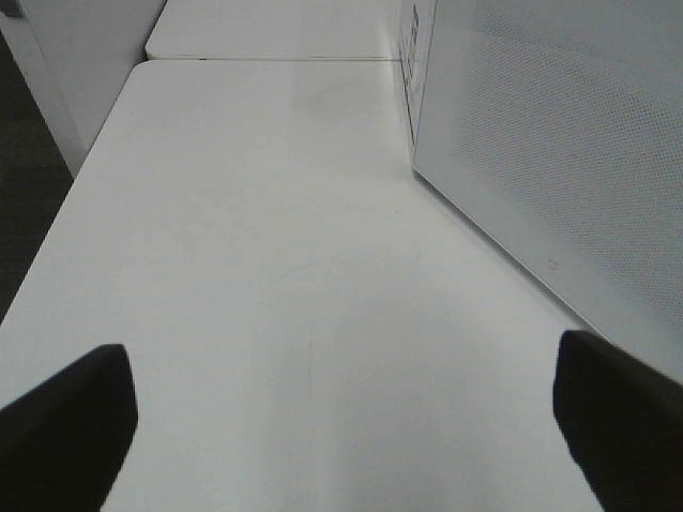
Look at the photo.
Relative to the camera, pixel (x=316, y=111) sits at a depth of 62.2 cm.
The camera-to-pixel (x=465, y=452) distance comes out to 36.5 cm.
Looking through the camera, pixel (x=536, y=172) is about 39.4 cm away.
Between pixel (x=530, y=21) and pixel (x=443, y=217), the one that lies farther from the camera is pixel (x=443, y=217).
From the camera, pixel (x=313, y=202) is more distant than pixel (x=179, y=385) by 12.6 cm.
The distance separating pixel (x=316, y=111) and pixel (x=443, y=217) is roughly 21.8 cm.
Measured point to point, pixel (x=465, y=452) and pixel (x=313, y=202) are 26.7 cm apart.
